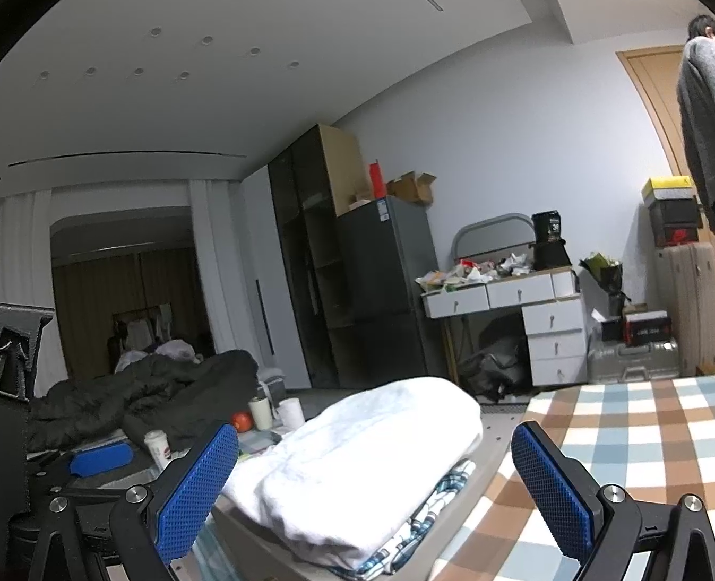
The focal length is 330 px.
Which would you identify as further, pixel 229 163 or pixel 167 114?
pixel 229 163

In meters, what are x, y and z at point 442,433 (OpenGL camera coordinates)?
(0.094, -0.157, -0.328)

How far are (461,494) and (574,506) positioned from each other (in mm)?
326

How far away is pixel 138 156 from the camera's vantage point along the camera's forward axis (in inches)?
85.07

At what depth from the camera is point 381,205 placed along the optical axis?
78.52 inches

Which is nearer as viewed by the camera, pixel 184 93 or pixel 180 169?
pixel 184 93

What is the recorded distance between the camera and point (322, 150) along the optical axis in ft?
7.725

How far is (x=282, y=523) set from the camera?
0.241m

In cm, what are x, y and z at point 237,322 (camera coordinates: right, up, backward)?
(-109.5, -27.5, -282.3)

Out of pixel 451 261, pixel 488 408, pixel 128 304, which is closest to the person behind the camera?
pixel 488 408

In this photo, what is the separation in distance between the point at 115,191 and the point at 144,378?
2276 millimetres

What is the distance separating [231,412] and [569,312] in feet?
5.419

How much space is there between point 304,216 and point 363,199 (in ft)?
1.619

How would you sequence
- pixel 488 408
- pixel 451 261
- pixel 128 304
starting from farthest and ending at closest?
pixel 128 304 → pixel 451 261 → pixel 488 408

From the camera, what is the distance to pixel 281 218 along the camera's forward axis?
2696mm

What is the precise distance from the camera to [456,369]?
1951 mm

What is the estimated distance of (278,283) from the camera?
274.2cm

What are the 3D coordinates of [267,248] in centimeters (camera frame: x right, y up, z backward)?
(-79.4, 38.3, -280.3)

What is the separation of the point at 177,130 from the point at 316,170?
1201 millimetres

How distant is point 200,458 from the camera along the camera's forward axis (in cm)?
8.5

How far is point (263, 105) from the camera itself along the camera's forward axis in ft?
7.077

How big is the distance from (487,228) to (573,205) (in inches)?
23.72
